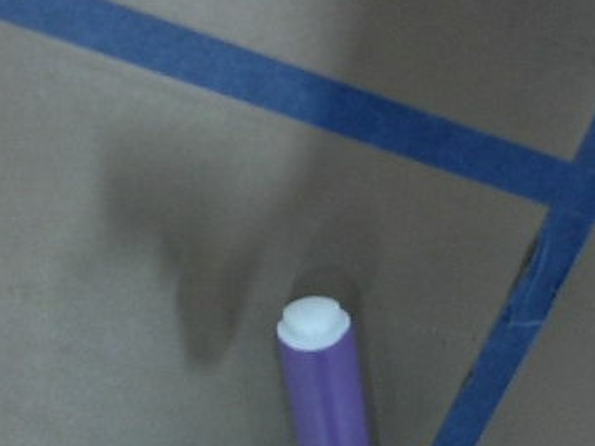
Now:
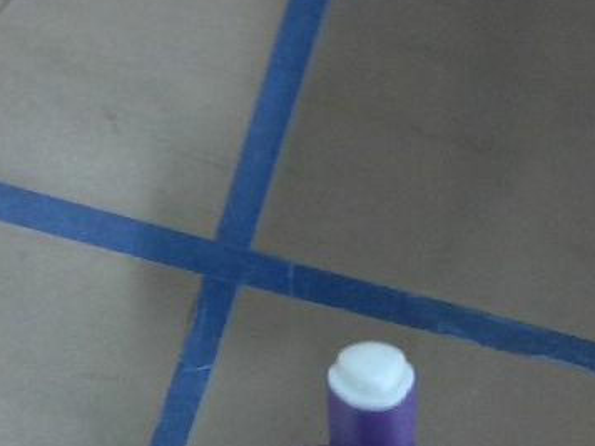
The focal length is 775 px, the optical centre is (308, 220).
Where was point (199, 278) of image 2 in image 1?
[545, 210]
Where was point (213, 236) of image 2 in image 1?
[571, 156]
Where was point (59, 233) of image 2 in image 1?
[377, 142]
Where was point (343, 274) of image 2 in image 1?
out of view
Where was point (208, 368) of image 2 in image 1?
[536, 324]
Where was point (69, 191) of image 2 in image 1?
[397, 87]
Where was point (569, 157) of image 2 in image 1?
out of view
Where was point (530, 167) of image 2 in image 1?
out of view
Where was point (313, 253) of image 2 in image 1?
out of view
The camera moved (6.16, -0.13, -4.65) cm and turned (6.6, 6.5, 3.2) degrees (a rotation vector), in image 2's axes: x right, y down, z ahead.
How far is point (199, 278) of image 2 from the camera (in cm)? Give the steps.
Match in image 1: (545, 210)
Lens distortion: small
Corrected for the turn = (545, 210) rotated by (-6.6, -6.5, -3.2) degrees = (454, 288)
Disparity in x = 454 - 199 = 255 px
Pixels from centre = 454 - 308 = 146 px
Depth = (focal length * move right - pixels from centre * move ahead) / disparity = (775 * 6.16 - 146 * (-4.65)) / 255 = (4774 - (-678.9)) / 255 = 5452.9 / 255 = 21.4 cm
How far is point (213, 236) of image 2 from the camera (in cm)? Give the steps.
Match in image 1: (571, 156)
Lens distortion: small
Corrected for the turn = (571, 156) rotated by (-6.6, -6.5, -3.2) degrees = (474, 234)
Disparity in x = 474 - 213 = 261 px
Pixels from centre = 474 - 308 = 166 px
Depth = (focal length * move right - pixels from centre * move ahead) / disparity = (775 * 6.16 - 166 * (-4.65)) / 261 = (4774 - (-771.9)) / 261 = 5545.9 / 261 = 21.2 cm
